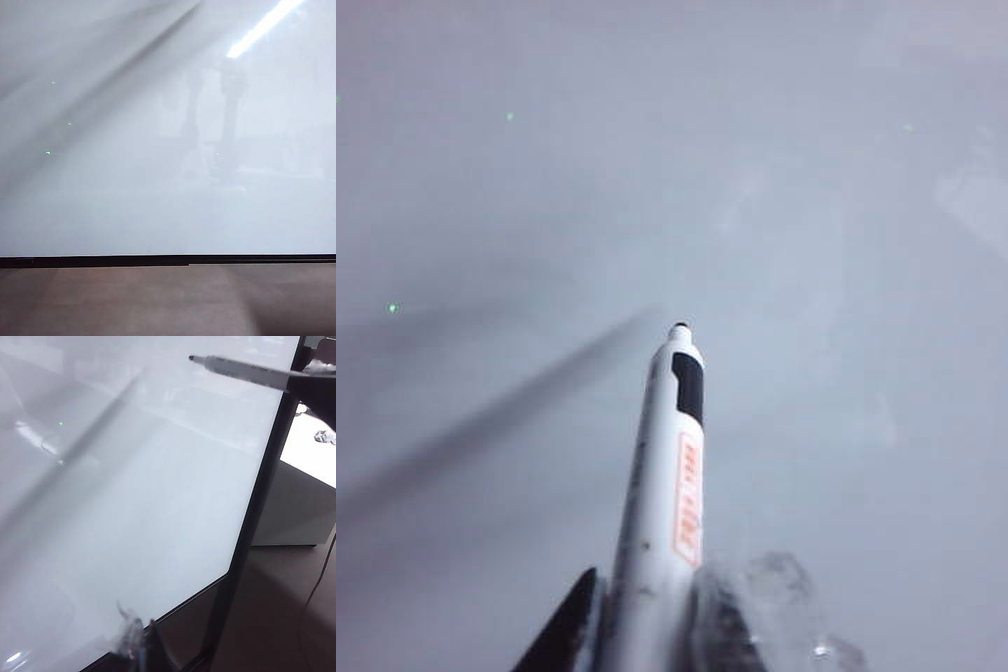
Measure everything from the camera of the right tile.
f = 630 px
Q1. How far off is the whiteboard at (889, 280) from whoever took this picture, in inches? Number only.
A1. 8.9

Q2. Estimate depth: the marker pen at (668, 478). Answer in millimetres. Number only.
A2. 118

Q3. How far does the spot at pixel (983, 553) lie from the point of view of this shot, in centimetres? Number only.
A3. 27.5

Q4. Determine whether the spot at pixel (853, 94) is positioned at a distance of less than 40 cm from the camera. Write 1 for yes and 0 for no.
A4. 1

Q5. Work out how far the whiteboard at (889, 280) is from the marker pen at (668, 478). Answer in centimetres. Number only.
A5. 14.2

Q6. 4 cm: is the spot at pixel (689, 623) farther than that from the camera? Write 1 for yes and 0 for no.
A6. 1

